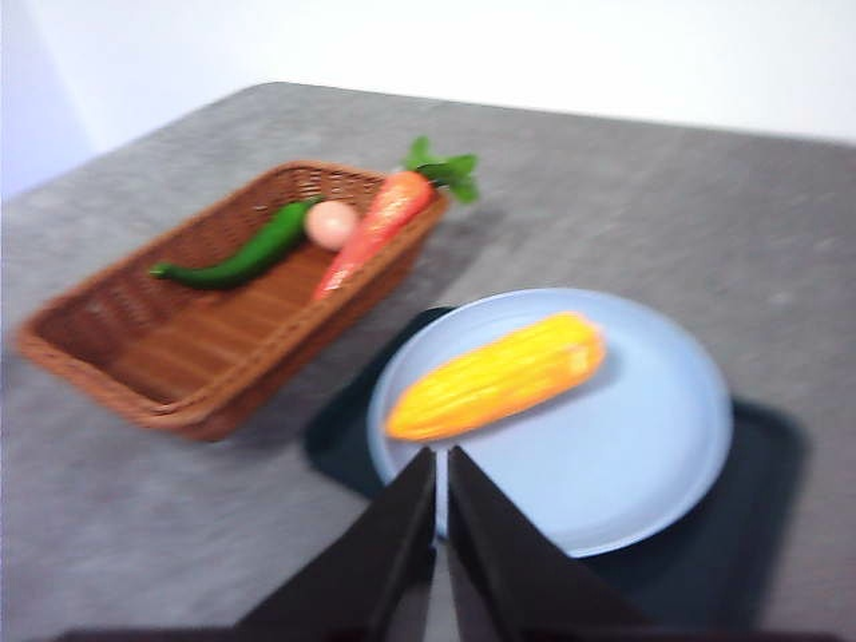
Operator: To move the green pepper at pixel (281, 233) onto the spot where the light-blue plate at pixel (613, 458) is, which way and how far in camera left/right, up/down and forward/back?
Options: right by 0.236 meters / up by 0.154 meters / back by 0.186 meters | left by 0.236 meters / down by 0.154 meters / back by 0.186 meters | right by 0.236 meters / down by 0.154 meters / back by 0.186 meters | left by 0.236 meters / up by 0.154 meters / back by 0.186 meters
Robot: right by 0.236 meters / down by 0.154 meters / back by 0.186 meters
Operator: In the photo, is the black tray at pixel (700, 574) right or left of the brown wicker basket at pixel (182, 360)?
Options: right | left
Robot: right
Operator: Is the corn to the right of the green pepper or to the left of it, in the image?
Options: left | right
Robot: right
Operator: To reach where the brown wicker basket at pixel (182, 360) sits, must the black tray at pixel (700, 574) move closer to the camera or farther from the camera?
Options: closer | farther
Robot: farther
Operator: In the image, to move the light-blue plate at pixel (613, 458) to the black tray at pixel (700, 574), is the direction down or up?
Options: down | up
Robot: down
Operator: Would the corn be too wide for fingers opened to 0.032 meters?
Options: Yes | No
Robot: Yes
